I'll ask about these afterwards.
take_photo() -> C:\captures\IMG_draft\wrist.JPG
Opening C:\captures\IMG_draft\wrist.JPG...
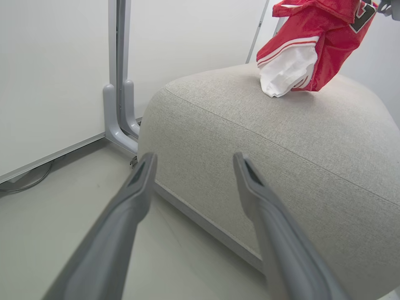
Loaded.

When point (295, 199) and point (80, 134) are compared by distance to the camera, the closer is point (295, 199).
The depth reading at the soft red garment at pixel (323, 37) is 35.9cm.
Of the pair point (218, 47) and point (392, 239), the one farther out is point (218, 47).
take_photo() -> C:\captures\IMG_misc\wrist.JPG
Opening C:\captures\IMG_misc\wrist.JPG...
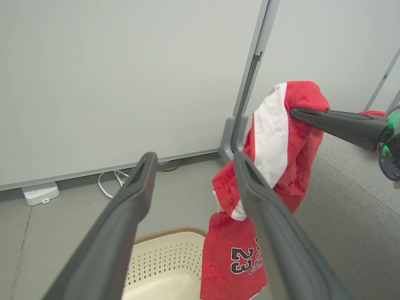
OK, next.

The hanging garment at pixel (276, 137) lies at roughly 19.8cm from the camera.
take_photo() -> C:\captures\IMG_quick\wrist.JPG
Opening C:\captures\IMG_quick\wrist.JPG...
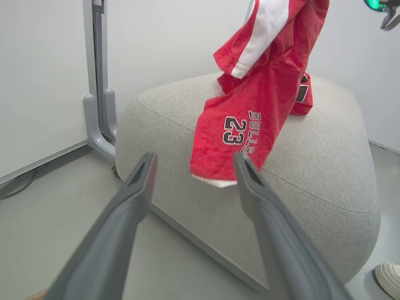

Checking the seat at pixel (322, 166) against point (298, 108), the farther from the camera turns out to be point (298, 108).
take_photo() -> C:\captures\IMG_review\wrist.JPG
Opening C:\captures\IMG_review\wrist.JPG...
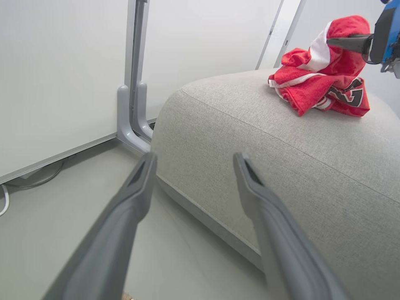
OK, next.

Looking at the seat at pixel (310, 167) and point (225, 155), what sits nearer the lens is the seat at pixel (310, 167).
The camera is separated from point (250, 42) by 116.8cm.
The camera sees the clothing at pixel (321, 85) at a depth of 34.4cm.
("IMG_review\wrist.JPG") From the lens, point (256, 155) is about 33.8cm away.
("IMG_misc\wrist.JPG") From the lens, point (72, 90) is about 53.0cm away.
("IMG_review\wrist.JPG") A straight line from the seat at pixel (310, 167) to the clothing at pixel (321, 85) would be 14.9cm long.
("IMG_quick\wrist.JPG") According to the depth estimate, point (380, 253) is 63.5cm from the camera.
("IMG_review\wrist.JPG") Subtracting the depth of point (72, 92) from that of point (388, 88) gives 54.5cm.
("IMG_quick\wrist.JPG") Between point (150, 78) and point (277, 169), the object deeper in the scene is point (150, 78).
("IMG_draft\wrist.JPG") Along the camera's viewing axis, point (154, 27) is 63.6cm out.
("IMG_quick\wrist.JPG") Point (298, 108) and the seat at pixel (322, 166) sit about 15.6cm from each other.
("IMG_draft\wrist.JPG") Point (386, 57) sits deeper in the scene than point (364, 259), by 70.6cm.
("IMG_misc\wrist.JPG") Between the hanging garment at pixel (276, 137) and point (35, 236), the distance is 68.7cm.
